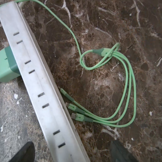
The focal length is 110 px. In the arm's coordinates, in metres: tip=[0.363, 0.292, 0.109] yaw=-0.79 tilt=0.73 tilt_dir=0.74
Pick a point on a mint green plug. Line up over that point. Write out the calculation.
Mint green plug: at (2, 65)
Going straight down, the gripper lands at: (72, 142)
Error right in the picture ≈ -0.104 m
Error up in the picture ≈ 0.093 m
Picture right, in the arm's axes = (cos(yaw), sin(yaw)) = (cos(-0.79), sin(-0.79)) = (0.704, -0.710)
Picture up, in the arm's axes = (-sin(yaw), cos(yaw)) = (0.710, 0.704)
Move = error right * picture right + error up * picture up = -0.104 * (0.704, -0.710) + 0.093 * (0.710, 0.704) = (-0.007, 0.139) m
Target = tip + move = (0.363, 0.292) + (-0.007, 0.139) = (0.356, 0.431) m
Distance to move = sqrt((-0.007)^2 + 0.139^2) = 0.139 m
Lined up to begin with (within 0.02 m)? 0.139 >= 0.02, so no
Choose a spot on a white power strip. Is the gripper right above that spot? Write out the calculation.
White power strip: at (42, 83)
Going straight down, the gripper lands at: (72, 142)
Error right in the picture ≈ -0.035 m
Error up in the picture ≈ 0.059 m
Picture right, in the arm's axes = (cos(yaw), sin(yaw)) = (cos(-0.79), sin(-0.79)) = (0.704, -0.710)
Picture up, in the arm's axes = (-sin(yaw), cos(yaw)) = (0.710, 0.704)
Move = error right * picture right + error up * picture up = -0.035 * (0.704, -0.710) + 0.059 * (0.710, 0.704) = (0.017, 0.066) m
Target = tip + move = (0.363, 0.292) + (0.017, 0.066) = (0.380, 0.358) m
Distance to move = sqrt(0.017^2 + 0.066^2) = 0.068 m
Lined up (within 0.02 m)? 0.068 >= 0.02, so no
